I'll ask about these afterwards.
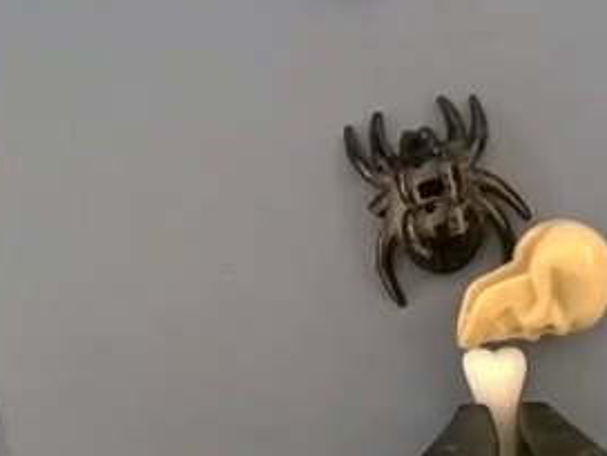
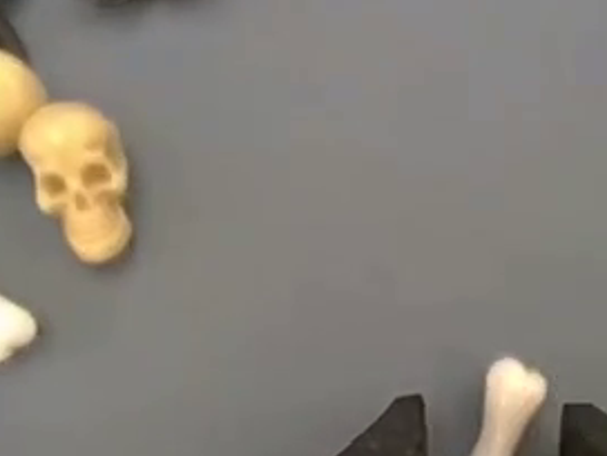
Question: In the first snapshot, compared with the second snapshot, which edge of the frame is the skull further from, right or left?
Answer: Left.

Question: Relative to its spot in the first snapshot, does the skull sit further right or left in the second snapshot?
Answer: Left.

